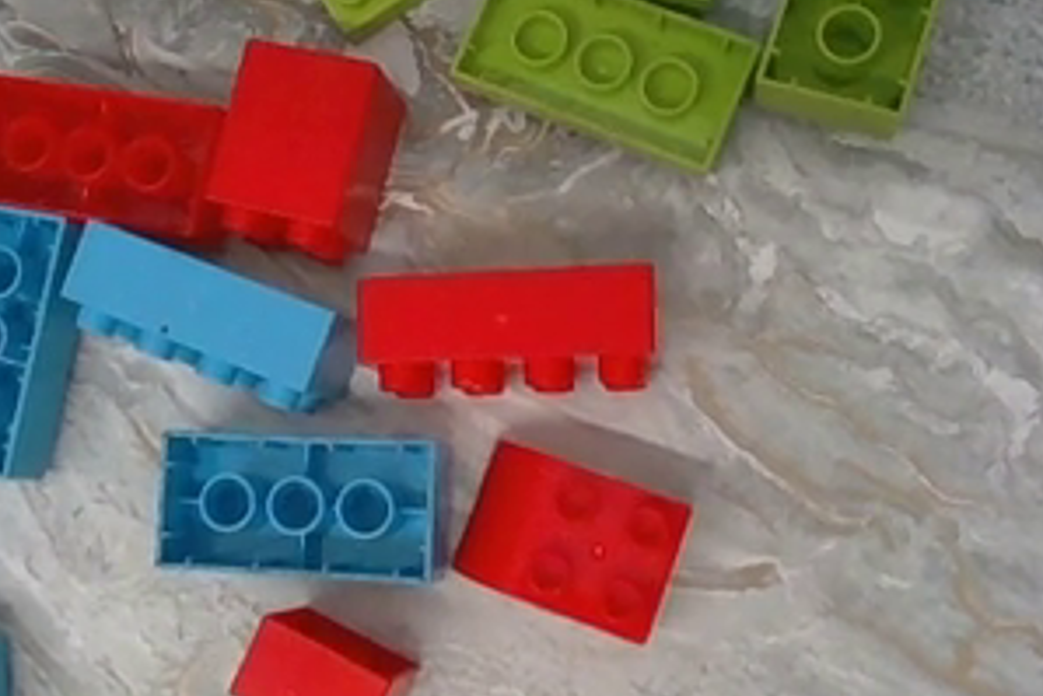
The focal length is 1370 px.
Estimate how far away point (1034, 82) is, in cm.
30.3
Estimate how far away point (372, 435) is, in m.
0.324
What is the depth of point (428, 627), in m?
0.318
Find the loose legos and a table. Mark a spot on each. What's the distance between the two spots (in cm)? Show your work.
Loose legos: pixel (295, 400), depth ~ 30.5 cm
Table: pixel (1030, 575), depth ~ 29.2 cm
Gap in the image plane ~ 16.3 cm
Depth gap = 30.5 - 29.2 = 1.3 cm
Distance = sqrt(gap in the image plane**2 + depth gap**2) = sqrt(16.3**2 + 1.3**2) = 16.4 cm
